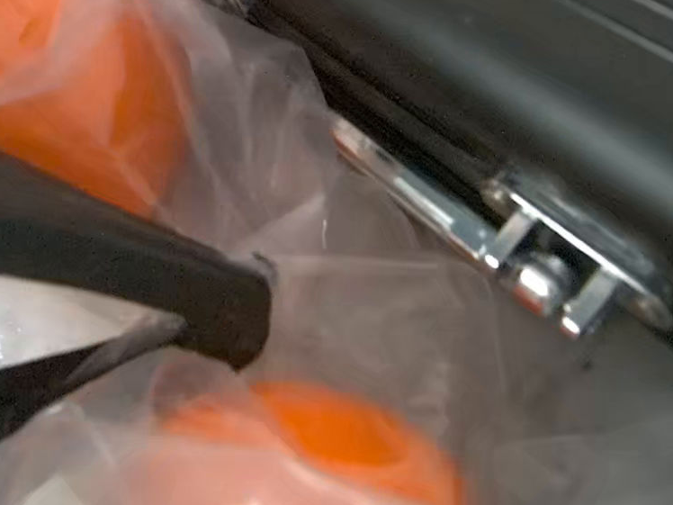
Out of the surface at (94, 102) and the surface at (616, 232), the one further from the camera is the surface at (94, 102).
The additional distance from the camera to the surface at (334, 73), beyond the surface at (550, 22), is 4.3 centimetres.
The scene depth at the surface at (488, 93) is 8.8 centimetres.
The surface at (334, 73) and the surface at (492, 19) are 4.6 centimetres apart.
